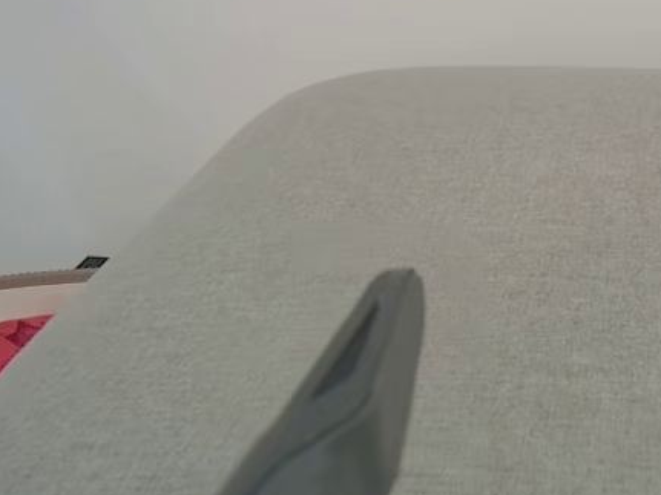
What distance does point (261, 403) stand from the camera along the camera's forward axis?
293 millimetres

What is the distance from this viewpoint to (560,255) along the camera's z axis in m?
0.31

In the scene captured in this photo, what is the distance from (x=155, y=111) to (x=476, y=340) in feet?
2.17

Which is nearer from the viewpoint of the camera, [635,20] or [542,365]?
[542,365]

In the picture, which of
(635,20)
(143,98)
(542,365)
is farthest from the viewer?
(143,98)

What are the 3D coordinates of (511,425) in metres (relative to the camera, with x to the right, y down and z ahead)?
(0.058, 0.059, 0.250)

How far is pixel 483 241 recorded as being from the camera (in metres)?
0.33

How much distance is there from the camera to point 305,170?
43.0 centimetres

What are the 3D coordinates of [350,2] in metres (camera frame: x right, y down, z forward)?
(0.015, -0.227, 0.714)

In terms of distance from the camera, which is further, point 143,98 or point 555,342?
point 143,98

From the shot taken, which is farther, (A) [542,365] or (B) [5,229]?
(B) [5,229]

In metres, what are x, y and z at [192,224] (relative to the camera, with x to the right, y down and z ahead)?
(-0.064, -0.012, 0.411)

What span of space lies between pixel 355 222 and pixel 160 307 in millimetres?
88

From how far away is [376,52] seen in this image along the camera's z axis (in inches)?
28.63

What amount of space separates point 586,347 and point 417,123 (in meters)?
0.21

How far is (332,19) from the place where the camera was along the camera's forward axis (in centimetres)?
73.1

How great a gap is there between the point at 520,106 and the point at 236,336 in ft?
0.68

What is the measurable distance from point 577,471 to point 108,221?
2.817ft

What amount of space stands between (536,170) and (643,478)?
0.18 meters

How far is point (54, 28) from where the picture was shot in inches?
33.48

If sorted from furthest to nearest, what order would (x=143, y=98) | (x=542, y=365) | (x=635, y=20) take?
(x=143, y=98) → (x=635, y=20) → (x=542, y=365)

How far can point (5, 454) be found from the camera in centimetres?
31.8

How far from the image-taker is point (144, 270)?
0.39 meters
